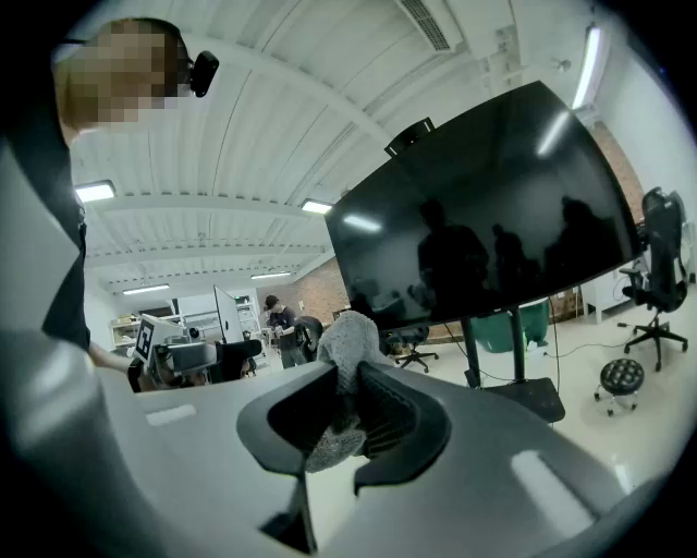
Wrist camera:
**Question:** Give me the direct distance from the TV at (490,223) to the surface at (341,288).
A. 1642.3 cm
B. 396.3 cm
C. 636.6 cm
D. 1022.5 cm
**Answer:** B. 396.3 cm

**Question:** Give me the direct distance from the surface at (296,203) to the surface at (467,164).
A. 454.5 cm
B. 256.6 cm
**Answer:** B. 256.6 cm

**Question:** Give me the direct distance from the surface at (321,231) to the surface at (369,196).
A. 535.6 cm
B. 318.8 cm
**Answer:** B. 318.8 cm

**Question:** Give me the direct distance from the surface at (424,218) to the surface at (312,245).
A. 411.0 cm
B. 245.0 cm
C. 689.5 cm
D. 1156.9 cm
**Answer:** A. 411.0 cm

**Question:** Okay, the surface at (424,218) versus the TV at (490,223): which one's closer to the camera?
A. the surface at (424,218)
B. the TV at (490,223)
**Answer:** B. the TV at (490,223)

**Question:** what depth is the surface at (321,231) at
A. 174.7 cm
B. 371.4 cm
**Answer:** B. 371.4 cm

